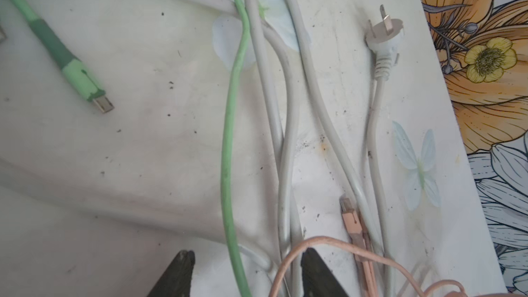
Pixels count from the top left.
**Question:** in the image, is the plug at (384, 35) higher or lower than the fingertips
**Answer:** higher

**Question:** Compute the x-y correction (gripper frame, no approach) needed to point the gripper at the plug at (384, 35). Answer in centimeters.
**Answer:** 12.9 centimeters to the right and 6.2 centimeters up

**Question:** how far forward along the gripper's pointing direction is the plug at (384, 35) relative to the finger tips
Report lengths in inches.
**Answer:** 6.7 inches

